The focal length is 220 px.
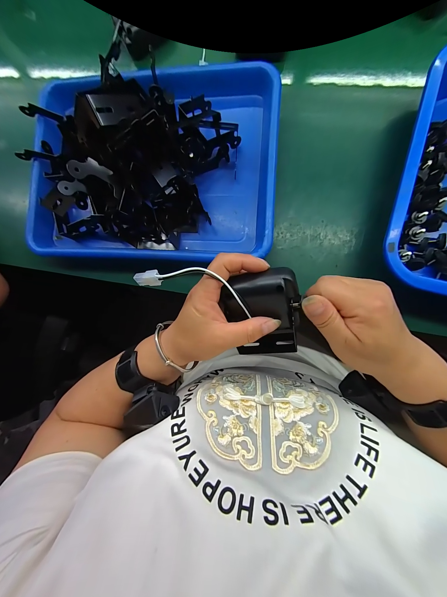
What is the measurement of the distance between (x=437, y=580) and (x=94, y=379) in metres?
0.324

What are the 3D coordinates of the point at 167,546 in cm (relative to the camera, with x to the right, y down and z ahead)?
(-3.4, 15.0, 13.1)

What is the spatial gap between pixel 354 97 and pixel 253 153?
0.144m

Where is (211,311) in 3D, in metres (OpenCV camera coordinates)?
(-0.010, 0.012, 0.193)

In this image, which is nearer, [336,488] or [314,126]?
[336,488]

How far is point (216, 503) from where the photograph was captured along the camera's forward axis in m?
0.152

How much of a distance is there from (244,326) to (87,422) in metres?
0.215

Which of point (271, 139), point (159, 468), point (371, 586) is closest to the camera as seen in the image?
point (371, 586)

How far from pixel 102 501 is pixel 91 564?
3.1cm

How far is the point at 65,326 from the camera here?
1.844 ft

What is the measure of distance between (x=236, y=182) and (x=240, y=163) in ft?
0.088

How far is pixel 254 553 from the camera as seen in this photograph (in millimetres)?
130

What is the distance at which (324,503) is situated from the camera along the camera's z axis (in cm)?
16.2

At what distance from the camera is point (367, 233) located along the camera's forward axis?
26.6cm

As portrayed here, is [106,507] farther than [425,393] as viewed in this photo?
No

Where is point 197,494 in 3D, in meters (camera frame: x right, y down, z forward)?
(-0.019, 0.140, 0.155)

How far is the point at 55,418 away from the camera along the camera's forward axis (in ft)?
0.842

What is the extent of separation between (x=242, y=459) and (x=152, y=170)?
31.2 centimetres

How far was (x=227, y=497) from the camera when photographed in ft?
0.504

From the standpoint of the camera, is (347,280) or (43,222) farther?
(43,222)

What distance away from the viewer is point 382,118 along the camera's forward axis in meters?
0.268

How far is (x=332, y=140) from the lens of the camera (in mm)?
273

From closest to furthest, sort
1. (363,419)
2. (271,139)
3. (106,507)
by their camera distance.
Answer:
(106,507) → (363,419) → (271,139)
